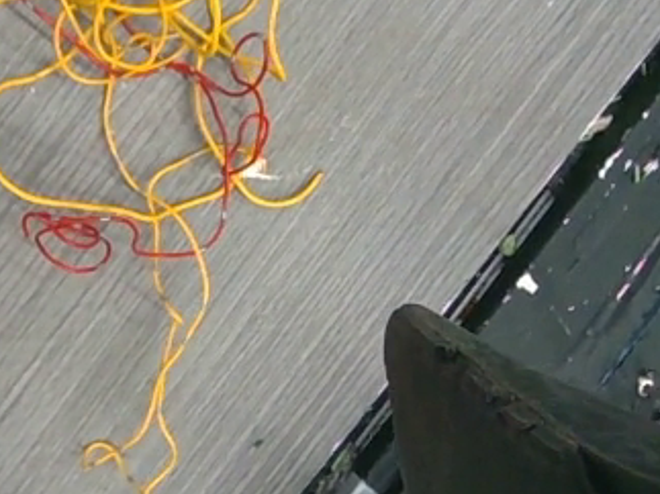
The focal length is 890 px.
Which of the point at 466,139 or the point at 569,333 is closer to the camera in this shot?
the point at 466,139

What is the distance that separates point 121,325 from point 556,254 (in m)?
0.177

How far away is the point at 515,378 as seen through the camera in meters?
0.111

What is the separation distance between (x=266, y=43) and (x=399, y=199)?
0.080 metres

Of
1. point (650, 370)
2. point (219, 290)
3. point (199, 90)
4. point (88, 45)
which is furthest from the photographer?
point (650, 370)

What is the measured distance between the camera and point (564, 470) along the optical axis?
0.088 metres

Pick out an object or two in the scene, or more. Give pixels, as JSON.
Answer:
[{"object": "yellow-and-red cables", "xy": [137, 21]}]

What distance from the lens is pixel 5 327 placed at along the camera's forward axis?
0.297m

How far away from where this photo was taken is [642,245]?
38.9 centimetres

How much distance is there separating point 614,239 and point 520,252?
0.042 meters

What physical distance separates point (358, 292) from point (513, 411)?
24.6 centimetres

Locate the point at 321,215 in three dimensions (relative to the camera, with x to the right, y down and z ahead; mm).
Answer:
(-4, -12, 333)

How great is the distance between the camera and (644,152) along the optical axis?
1.250 feet

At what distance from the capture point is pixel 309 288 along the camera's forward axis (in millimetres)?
338

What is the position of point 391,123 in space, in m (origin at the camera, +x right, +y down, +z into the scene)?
(0.021, -0.046, 0.335)

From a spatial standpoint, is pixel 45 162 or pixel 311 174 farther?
pixel 311 174

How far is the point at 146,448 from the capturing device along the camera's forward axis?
0.328 m

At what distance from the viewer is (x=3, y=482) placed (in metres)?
0.310
